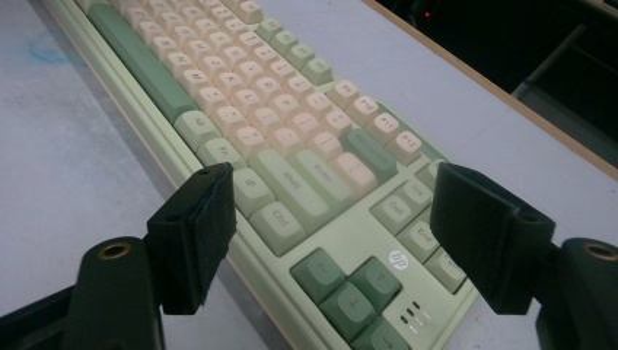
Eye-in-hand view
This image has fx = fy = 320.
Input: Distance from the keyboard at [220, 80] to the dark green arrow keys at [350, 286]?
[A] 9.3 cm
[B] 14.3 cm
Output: B
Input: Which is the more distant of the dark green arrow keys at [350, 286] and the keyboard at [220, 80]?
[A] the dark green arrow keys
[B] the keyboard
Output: B
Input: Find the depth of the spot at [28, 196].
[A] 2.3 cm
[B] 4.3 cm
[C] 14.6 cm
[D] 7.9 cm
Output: C
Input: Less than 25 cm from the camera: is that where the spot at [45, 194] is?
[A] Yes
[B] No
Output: A
